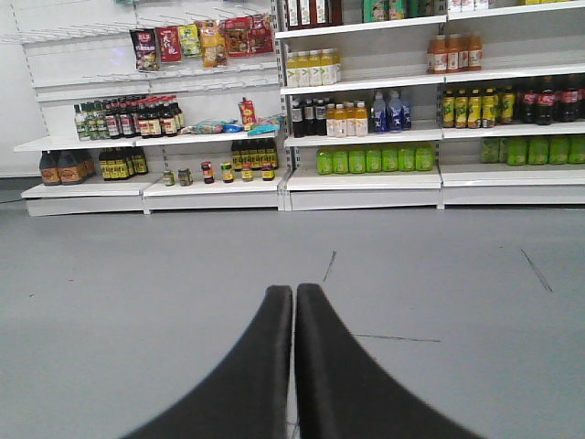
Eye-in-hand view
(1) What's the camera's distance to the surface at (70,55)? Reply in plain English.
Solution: The photo places the surface at (70,55) at a depth of 292 centimetres.
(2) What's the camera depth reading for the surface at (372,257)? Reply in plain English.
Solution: From where the picture was taken, the surface at (372,257) is about 201 centimetres away.
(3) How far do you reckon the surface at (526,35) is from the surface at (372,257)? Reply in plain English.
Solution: In the real scene, the surface at (526,35) and the surface at (372,257) are separated by 151 centimetres, point to point.
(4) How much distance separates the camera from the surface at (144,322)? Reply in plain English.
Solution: The surface at (144,322) is at a depth of 173 centimetres.
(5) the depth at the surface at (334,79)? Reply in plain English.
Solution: Relative to the camera, the surface at (334,79) sits at a depth of 248 centimetres.
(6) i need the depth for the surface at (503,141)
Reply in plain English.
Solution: The surface at (503,141) appears at a camera distance of 255 centimetres.
